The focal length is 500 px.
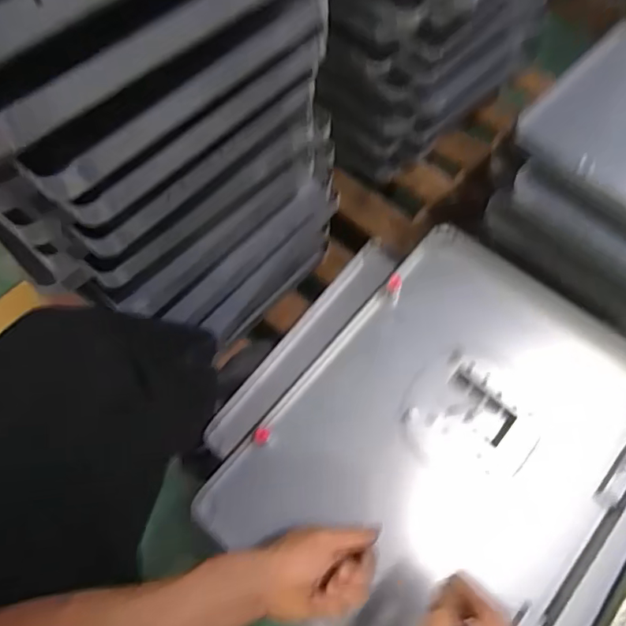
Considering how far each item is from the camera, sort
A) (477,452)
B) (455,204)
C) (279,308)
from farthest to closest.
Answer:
(455,204)
(279,308)
(477,452)

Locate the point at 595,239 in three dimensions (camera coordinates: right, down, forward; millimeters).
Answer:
(364, -94, 643)

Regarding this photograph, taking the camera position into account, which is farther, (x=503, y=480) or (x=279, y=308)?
(x=279, y=308)

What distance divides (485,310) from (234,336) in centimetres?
43.7

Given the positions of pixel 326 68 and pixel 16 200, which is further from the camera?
pixel 326 68

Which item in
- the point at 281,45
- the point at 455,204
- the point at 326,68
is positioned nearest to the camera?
the point at 281,45

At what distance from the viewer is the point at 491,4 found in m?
0.866

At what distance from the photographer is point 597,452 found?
21.51 inches

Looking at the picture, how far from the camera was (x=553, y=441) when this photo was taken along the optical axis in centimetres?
56.1

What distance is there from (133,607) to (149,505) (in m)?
0.123

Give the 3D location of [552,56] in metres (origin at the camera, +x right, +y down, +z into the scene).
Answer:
(0.521, -0.557, 1.096)

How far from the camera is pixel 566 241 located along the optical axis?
2.173 feet

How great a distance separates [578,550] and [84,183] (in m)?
0.591

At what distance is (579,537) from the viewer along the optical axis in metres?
0.515

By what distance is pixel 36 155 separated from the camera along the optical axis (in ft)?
1.476

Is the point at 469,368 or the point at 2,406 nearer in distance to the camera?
the point at 2,406

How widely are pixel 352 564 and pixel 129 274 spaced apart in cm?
40.3

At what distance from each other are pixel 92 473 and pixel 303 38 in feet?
1.605

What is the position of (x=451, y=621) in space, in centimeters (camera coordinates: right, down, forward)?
(10.4, 23.0, 36.7)

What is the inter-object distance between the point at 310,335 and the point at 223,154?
0.252 meters

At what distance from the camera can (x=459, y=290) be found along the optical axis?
2.055 feet

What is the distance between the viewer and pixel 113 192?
47.5 centimetres

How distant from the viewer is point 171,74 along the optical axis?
43.6 cm
